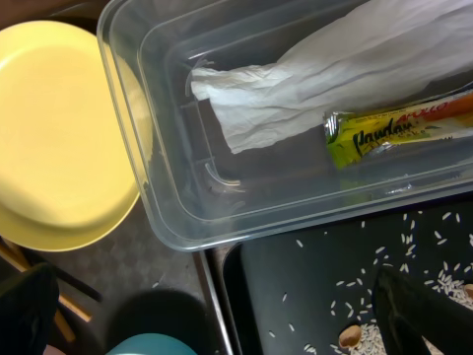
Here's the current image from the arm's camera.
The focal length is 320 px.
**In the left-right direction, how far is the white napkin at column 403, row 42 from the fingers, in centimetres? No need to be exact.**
For the white napkin at column 403, row 42: 13 cm to the right.

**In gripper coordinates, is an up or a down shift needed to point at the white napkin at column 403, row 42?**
For pointing at the white napkin at column 403, row 42, the required vertical shift in the gripper's own frame is up.

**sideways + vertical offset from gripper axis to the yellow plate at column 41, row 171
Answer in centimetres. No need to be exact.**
To line the gripper up with the yellow plate at column 41, row 171 in its own frame, it should move 15 cm to the left and 4 cm down.

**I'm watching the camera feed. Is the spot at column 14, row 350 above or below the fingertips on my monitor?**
The spot at column 14, row 350 appears below the fingertips in the picture.

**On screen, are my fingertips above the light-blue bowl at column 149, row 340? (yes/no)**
Yes.

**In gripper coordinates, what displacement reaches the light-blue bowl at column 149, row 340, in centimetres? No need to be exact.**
In the end effector's own frame, reaching the light-blue bowl at column 149, row 340 takes a move of 5 cm to the left, 17 cm down and 11 cm forward.

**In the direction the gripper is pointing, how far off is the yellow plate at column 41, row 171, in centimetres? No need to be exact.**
I'd say 18 cm.

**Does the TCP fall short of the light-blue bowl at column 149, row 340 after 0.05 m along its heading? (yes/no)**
Yes

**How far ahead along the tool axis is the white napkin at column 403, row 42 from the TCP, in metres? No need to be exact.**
The white napkin at column 403, row 42: 0.16 m.

